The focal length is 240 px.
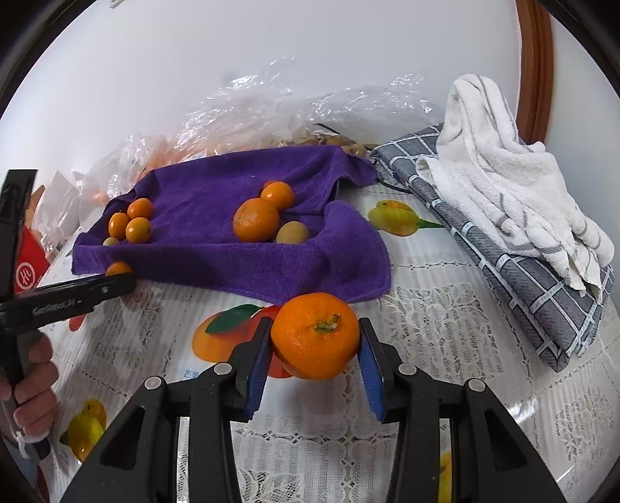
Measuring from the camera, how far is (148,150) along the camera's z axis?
13.07 inches

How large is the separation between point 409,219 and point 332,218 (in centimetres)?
10.2

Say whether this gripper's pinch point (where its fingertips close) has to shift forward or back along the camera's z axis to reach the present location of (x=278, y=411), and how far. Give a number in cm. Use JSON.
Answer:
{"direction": "back", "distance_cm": 1.9}

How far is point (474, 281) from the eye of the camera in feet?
0.518

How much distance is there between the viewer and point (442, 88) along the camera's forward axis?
10.44 inches

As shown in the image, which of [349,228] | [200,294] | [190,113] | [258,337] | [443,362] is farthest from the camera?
[190,113]

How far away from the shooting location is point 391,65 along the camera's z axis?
28.3 centimetres

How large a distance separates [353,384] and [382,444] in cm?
3.9

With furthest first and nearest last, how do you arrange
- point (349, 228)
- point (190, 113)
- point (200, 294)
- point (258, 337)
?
point (190, 113) → point (200, 294) → point (349, 228) → point (258, 337)

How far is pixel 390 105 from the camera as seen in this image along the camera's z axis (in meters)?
0.243

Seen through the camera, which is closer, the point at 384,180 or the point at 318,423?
the point at 318,423

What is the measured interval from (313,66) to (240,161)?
0.198 m

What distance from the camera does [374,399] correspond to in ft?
0.234

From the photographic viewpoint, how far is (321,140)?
12.42 inches

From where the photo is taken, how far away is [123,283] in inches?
6.20

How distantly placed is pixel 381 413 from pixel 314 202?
0.188 meters

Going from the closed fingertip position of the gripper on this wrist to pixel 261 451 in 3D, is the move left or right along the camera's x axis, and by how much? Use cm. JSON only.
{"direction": "left", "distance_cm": 2.9}

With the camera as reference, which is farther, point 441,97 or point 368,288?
point 441,97

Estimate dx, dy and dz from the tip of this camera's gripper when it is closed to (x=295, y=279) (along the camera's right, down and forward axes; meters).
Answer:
(-0.014, -0.026, 0.021)

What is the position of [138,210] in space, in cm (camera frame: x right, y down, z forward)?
(-23.3, -6.9, 24.8)

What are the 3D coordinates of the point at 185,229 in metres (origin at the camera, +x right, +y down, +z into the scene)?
(-0.142, -0.036, 0.234)

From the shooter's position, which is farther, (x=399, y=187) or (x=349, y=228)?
(x=399, y=187)

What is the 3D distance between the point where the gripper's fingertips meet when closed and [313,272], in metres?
0.036

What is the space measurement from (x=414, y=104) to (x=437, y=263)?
22.8 cm

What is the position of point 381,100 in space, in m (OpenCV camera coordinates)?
(0.082, -0.202, 0.238)

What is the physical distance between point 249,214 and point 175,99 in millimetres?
389

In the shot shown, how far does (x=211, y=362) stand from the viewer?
133mm
